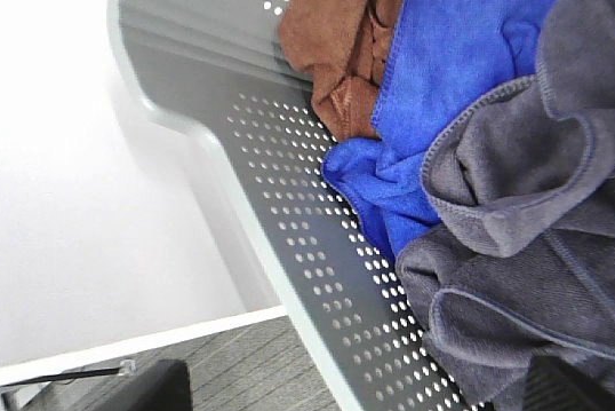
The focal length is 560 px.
Prompt: Would tapping the dark grey towel at column 586, row 206 from the right move it closer to the middle of the image?
[a] yes
[b] no
Response: [a]

Prompt: Nudging the blue towel at column 438, row 93 so it sits nearer the image's vertical centre line means moving it which way, right or left?
[a] left
[b] right
Response: [a]

